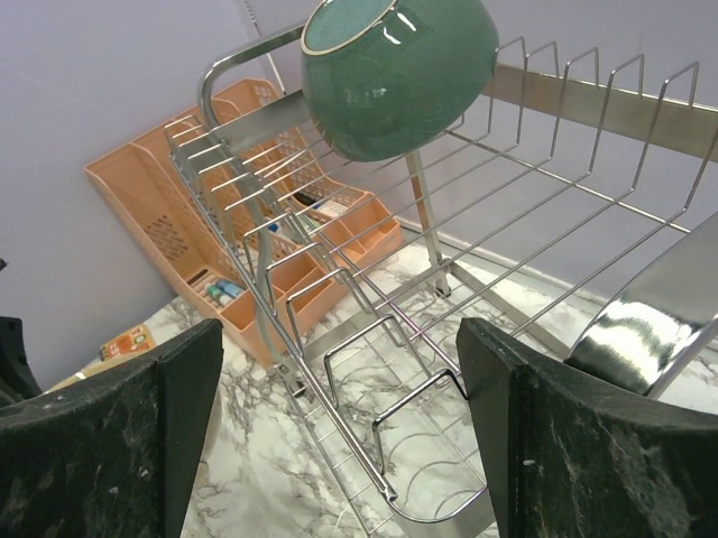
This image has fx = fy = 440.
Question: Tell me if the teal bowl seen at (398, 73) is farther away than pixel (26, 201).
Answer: no

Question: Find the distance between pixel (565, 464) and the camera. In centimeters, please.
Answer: 7.6 centimeters

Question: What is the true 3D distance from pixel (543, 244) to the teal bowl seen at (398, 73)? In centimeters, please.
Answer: 43.6 centimeters

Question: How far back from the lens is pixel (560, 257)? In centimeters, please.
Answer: 62.5 centimeters

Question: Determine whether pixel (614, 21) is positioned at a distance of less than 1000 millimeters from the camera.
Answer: yes

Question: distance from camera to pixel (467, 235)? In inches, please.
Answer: 29.2 inches

